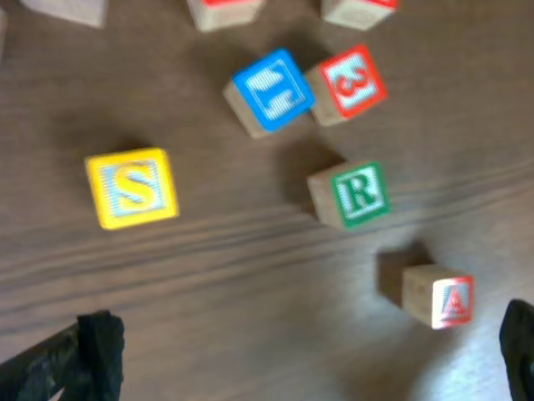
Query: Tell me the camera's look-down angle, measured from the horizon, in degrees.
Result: 75
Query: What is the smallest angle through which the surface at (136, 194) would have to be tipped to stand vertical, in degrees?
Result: 88
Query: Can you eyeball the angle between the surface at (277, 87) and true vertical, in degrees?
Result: 89
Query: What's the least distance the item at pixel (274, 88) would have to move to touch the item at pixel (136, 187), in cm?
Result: 4
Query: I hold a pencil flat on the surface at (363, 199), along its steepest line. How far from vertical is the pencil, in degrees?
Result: 85
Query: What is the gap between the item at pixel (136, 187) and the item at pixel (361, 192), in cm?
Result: 8
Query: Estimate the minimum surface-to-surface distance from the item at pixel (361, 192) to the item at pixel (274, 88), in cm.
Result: 4
